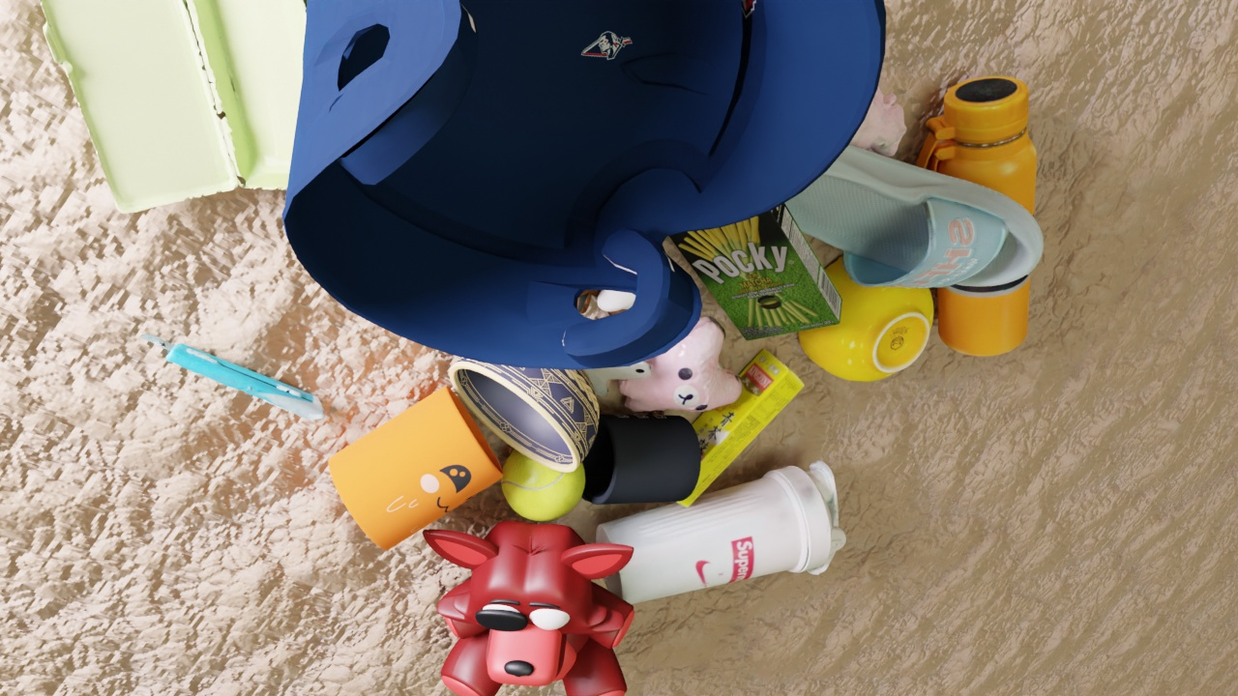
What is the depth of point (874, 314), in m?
0.72
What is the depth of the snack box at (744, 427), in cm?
76.3
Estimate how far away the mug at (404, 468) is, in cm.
64.7
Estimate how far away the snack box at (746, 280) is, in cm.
66.5
